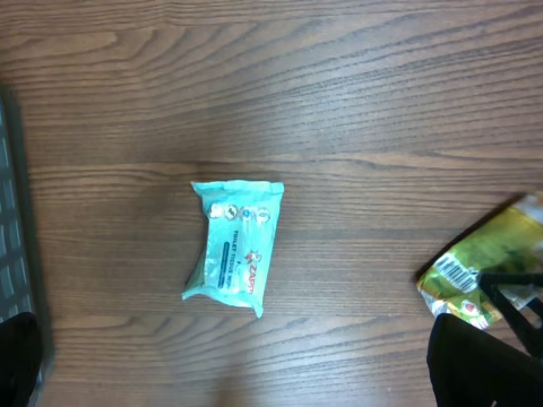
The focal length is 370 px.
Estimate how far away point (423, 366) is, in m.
0.37
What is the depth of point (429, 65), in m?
0.32
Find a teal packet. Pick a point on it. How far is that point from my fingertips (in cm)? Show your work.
Where the fingertips would meet: pixel (226, 334), depth ≈ 9.5 cm
Teal packet: pixel (241, 202), depth ≈ 34.3 cm
Ahead = object depth − fingertip depth = 34.3 − 9.5 = 24.8 cm
Right of the fingertips ≈ 1.2 cm
Down from the fingertips ≈ -3.5 cm
Straight-line distance = √(ahead² + right² + down²) = √(24.8² + 1.2² + (-3.5)²) = 25.1 cm
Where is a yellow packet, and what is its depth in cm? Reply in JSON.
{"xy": [533, 241], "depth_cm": 32.2}
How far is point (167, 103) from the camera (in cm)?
34.5
